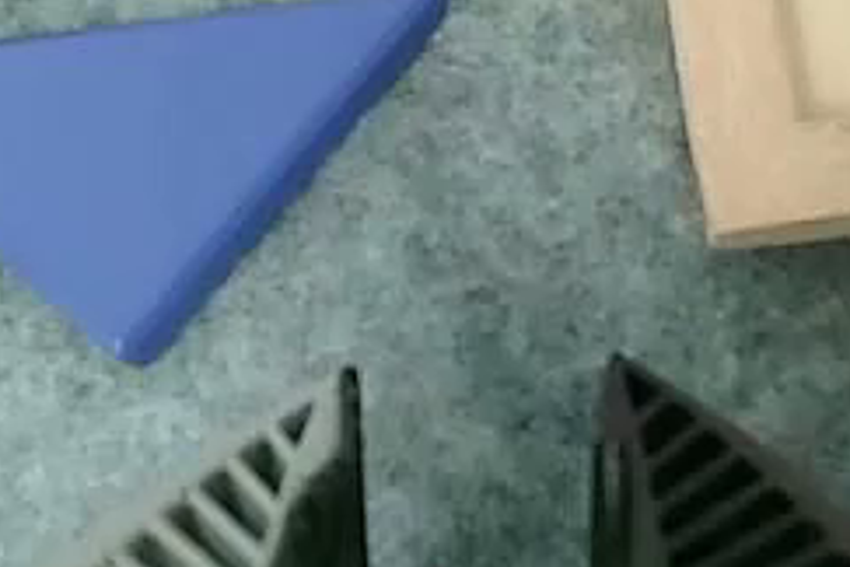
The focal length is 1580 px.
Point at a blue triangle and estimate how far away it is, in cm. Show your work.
Pixel: (120, 159)
Endpoints: (120, 24), (161, 347)
Size in the image = √((161 − 120)² + (347 − 24)²) = 326 px
Actual size ≈ 3.2 cm
Distance = focal length × actual size ÷ size in the image = 1580 × 3.2 ÷ 326 = 15.5 cm
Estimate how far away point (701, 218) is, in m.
0.158
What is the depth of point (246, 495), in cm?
11.2
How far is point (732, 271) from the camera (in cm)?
15.6
